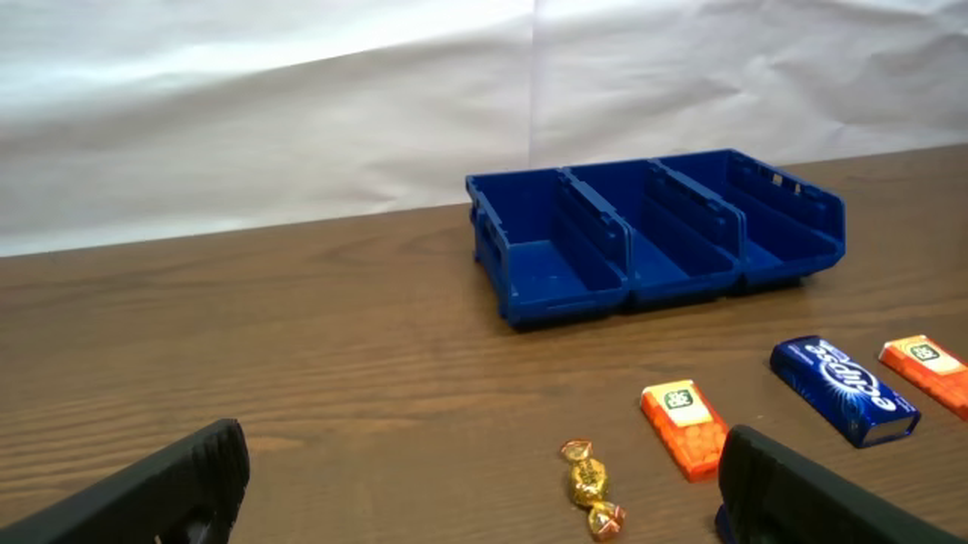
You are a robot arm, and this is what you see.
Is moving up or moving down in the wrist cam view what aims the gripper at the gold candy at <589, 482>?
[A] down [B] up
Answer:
[A] down
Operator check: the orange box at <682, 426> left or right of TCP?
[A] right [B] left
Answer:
[A] right
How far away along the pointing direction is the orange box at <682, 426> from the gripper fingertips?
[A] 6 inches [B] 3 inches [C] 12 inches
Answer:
[A] 6 inches
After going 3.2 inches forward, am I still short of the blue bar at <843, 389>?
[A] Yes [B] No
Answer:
[A] Yes
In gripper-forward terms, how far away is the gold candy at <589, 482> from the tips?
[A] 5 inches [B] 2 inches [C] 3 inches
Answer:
[A] 5 inches
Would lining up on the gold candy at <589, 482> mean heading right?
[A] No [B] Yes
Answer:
[B] Yes
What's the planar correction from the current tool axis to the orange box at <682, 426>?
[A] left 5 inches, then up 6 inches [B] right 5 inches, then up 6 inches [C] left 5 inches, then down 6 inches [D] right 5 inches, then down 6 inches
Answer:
[D] right 5 inches, then down 6 inches
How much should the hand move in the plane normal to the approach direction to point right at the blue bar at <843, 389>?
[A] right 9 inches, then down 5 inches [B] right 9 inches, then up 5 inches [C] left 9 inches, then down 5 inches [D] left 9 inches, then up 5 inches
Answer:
[A] right 9 inches, then down 5 inches
